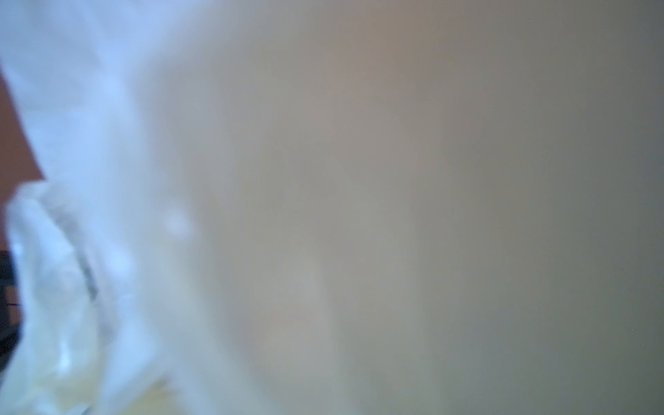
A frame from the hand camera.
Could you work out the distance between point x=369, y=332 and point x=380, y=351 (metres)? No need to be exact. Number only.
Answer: 0.01
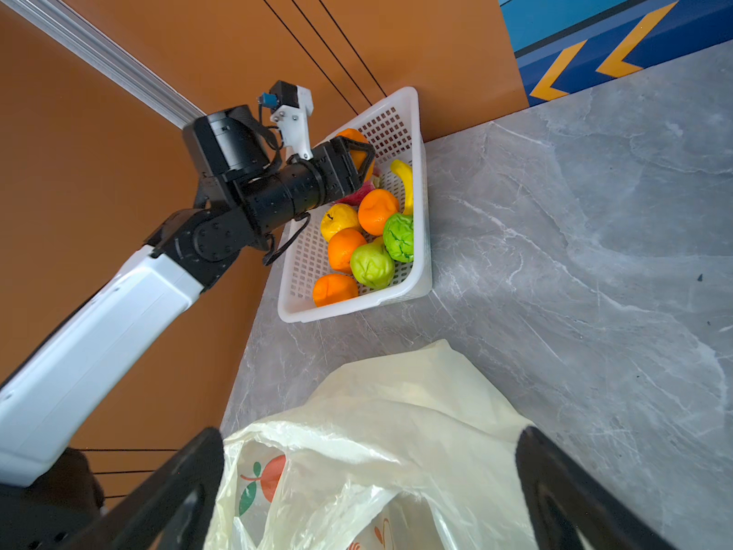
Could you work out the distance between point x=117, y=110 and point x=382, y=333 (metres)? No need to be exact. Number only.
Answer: 0.64
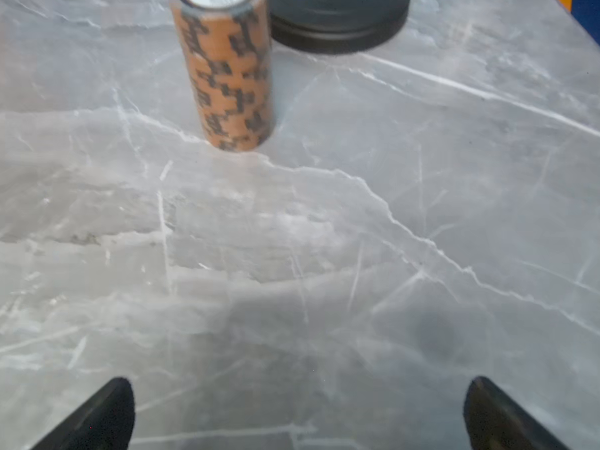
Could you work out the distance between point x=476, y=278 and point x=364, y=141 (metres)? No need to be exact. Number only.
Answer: 0.08
